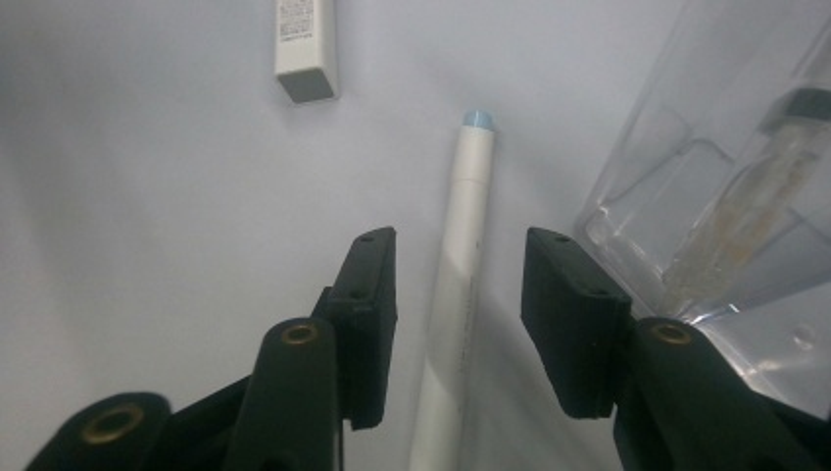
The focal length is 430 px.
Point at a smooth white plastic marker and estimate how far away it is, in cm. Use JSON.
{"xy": [438, 438], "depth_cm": 11.2}
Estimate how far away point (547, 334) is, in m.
0.083
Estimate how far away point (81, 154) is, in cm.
17.6
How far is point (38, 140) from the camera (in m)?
0.181
